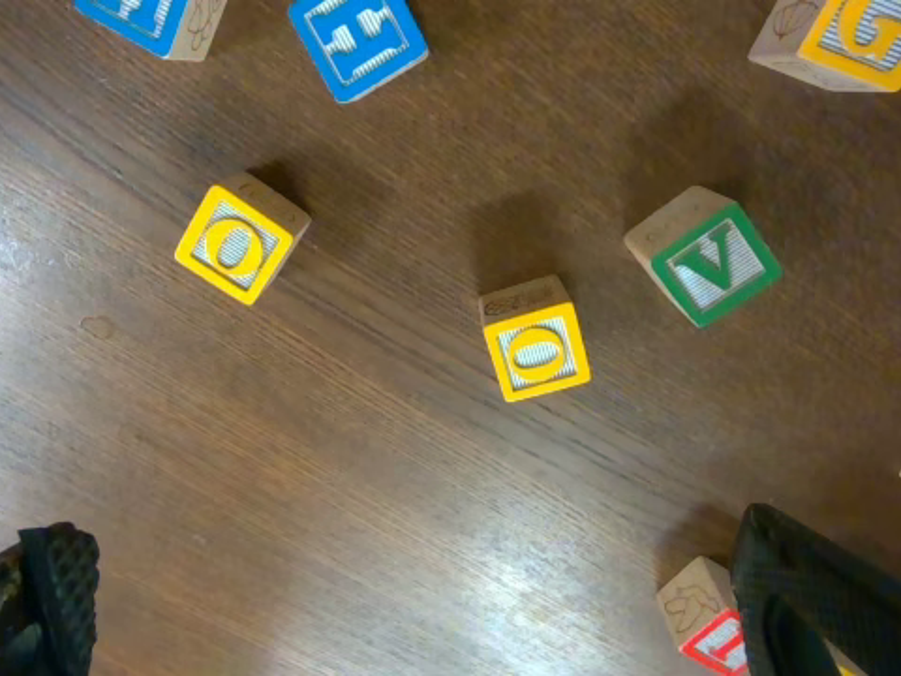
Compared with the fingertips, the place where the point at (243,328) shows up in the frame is higher.
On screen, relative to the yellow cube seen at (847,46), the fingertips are lower.
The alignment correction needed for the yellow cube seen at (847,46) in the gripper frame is 12.1 cm right and 7.2 cm up.
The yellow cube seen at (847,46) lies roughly 17.8 cm from the fingertips.
